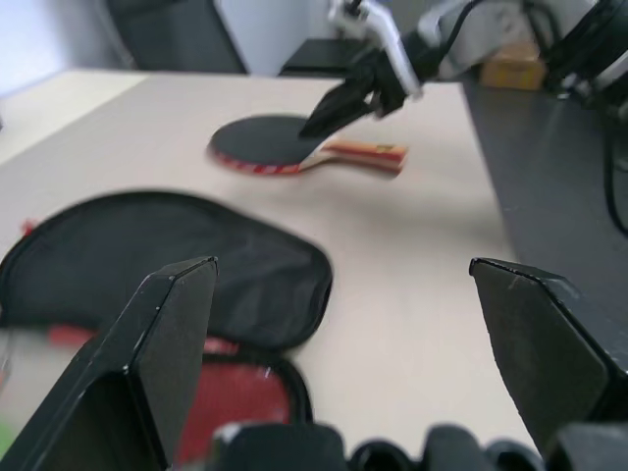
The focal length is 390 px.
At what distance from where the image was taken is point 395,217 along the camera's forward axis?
395mm

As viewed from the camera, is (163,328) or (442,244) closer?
(163,328)

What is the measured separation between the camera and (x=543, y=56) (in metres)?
0.30

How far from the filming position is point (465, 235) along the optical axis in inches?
14.38

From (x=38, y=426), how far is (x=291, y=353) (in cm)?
21.5

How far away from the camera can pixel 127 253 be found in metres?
0.34

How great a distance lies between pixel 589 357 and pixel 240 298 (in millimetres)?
254

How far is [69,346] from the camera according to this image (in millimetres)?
262

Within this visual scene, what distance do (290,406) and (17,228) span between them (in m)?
0.33

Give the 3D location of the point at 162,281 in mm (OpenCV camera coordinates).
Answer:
(-30, 9, 77)

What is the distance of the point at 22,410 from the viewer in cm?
23.1

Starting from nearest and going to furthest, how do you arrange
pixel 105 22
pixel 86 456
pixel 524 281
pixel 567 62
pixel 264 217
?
pixel 86 456 → pixel 524 281 → pixel 567 62 → pixel 264 217 → pixel 105 22

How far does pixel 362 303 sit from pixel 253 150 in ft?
0.85

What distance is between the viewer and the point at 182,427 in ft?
0.24

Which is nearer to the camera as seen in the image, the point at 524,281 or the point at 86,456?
the point at 86,456

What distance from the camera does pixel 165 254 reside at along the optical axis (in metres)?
0.34

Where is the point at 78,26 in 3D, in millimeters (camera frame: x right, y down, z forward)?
(-489, -440, 788)

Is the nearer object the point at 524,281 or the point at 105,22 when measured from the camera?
the point at 524,281

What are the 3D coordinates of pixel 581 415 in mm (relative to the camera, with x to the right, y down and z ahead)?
(44, 29, 63)

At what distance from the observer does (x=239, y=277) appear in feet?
1.03

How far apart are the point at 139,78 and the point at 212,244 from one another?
57.3 cm

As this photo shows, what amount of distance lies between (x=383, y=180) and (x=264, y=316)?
24.2 cm

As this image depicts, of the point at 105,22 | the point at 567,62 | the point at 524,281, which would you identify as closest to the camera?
the point at 524,281
